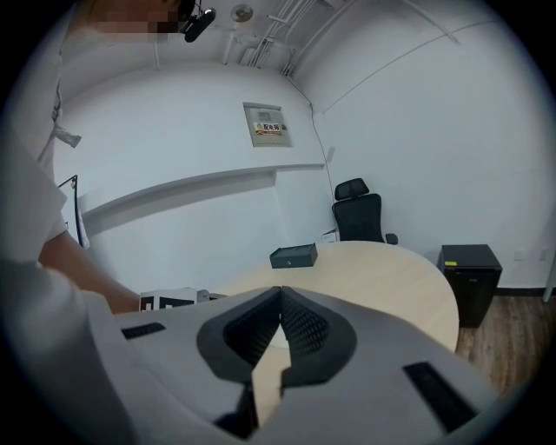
Question: So how far away from us is the surface at column 352, row 268 in this picture? Tell me briefly.
Answer: 0.484 m, roughly.

Question: Depth to the surface at column 261, row 209, please. Tell me briefly.
Answer: 1.205 m from the camera.

Question: Is it the case that the surface at column 273, row 157 is closer to the camera than the surface at column 218, row 282? (yes/no)
Answer: No.

Question: What depth would a depth sensor at the camera report for the surface at column 191, row 169? Tell me briefly.
Answer: 0.822 m, roughly.

Question: Compute the depth of the surface at column 291, row 156 in camera coordinates. Tell me briefly.
Answer: Approximately 1.225 m.

Question: what depth is the surface at column 349, row 285 at
Tell me briefly.
Answer: I'd estimate 0.392 m.

